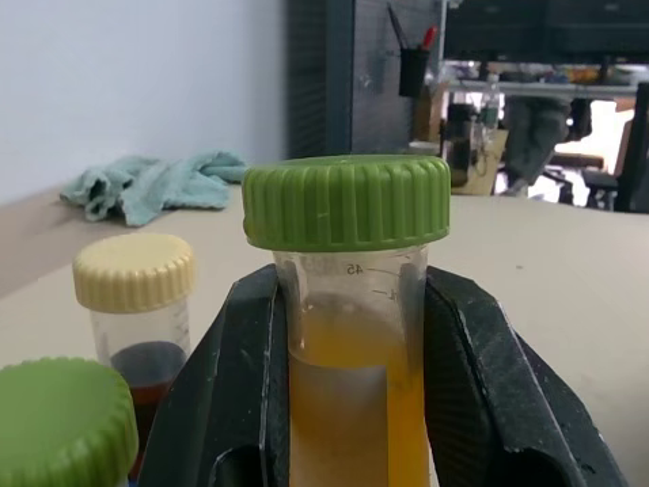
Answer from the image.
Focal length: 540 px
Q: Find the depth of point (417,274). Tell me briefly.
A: In camera coordinates, point (417,274) has a depth of 85 millimeters.
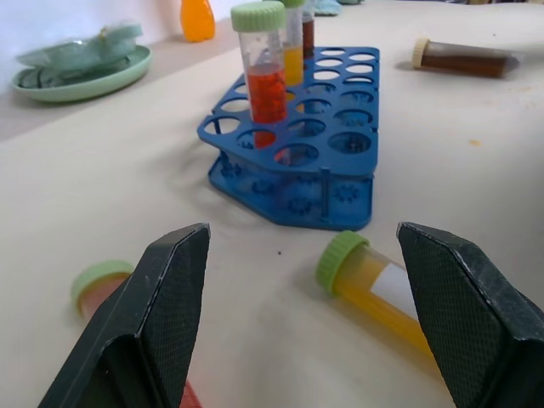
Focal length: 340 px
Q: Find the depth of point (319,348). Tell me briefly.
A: In camera coordinates, point (319,348) has a depth of 151 millimeters.
